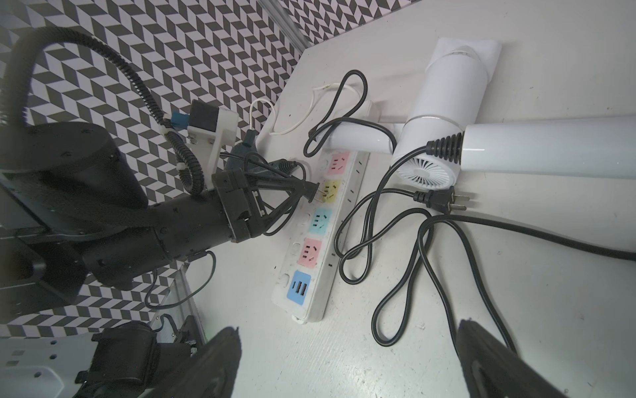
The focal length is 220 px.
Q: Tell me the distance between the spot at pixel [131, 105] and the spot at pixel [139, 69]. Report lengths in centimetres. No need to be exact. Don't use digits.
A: eight centimetres
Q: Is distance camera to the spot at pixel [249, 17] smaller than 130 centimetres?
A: yep
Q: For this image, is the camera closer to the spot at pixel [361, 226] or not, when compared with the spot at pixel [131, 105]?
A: yep
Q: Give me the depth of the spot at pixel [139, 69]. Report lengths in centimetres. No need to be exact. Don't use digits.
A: fifty centimetres
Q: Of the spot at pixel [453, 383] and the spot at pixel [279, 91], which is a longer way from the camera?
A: the spot at pixel [279, 91]
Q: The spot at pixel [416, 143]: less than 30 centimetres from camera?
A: yep
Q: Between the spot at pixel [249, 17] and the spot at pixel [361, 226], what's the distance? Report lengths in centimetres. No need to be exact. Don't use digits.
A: sixty-seven centimetres
